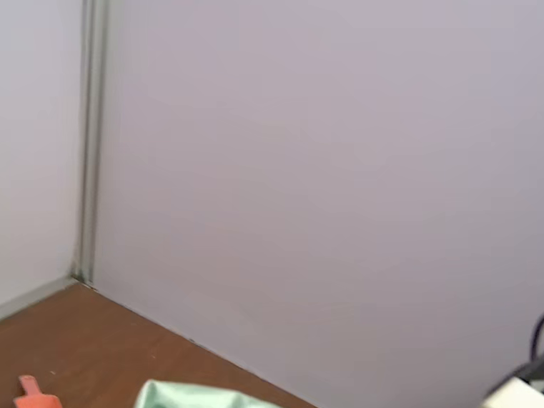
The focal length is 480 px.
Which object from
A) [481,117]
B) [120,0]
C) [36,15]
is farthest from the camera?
[120,0]

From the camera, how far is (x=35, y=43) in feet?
2.268

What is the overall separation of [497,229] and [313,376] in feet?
1.043

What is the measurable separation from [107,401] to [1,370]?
0.534ft

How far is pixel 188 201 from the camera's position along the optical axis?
78.9 centimetres

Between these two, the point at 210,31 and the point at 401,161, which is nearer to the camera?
the point at 401,161

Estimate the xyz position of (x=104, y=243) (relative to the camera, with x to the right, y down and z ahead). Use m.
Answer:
(-0.316, 0.069, 0.873)

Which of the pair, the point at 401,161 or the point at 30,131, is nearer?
the point at 401,161

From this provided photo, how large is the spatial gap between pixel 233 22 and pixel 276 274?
335 millimetres

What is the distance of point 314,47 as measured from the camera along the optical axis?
0.678 meters

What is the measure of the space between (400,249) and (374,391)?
0.682 ft

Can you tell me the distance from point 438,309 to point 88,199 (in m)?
0.593

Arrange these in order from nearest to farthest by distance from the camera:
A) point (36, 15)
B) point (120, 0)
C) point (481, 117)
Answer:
point (481, 117), point (36, 15), point (120, 0)

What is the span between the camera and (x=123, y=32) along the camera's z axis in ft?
2.537

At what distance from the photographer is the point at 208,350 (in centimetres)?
79.0

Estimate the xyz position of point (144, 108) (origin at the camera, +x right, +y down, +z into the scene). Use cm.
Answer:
(-20.8, -13.7, 78.4)

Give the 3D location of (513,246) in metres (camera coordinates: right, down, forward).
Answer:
(0.273, 0.055, 0.635)

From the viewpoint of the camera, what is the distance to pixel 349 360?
0.734m

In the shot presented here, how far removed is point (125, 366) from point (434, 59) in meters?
0.551

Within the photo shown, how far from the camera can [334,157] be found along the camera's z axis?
69.4cm

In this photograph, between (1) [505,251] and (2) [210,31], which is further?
(2) [210,31]

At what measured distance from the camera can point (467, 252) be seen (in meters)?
0.655

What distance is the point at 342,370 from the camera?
29.23 inches
